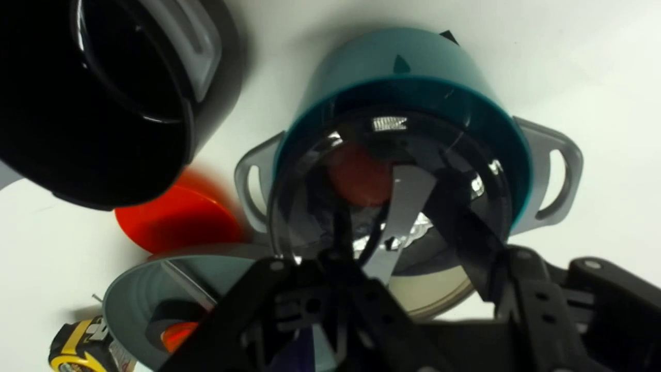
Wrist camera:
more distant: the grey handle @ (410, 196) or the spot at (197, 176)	The spot at (197, 176)
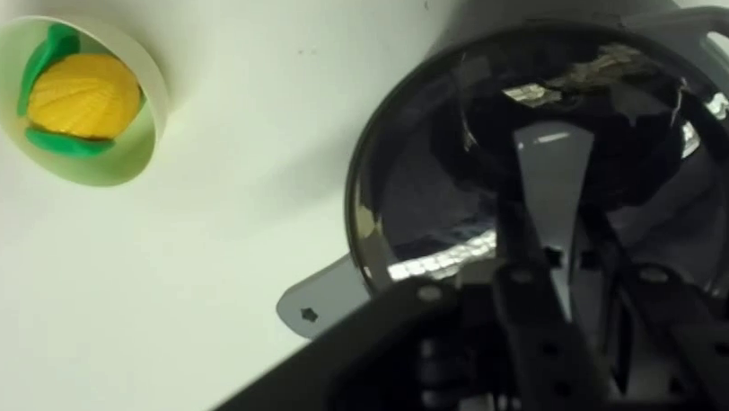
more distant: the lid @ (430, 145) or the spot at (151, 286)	The spot at (151, 286)
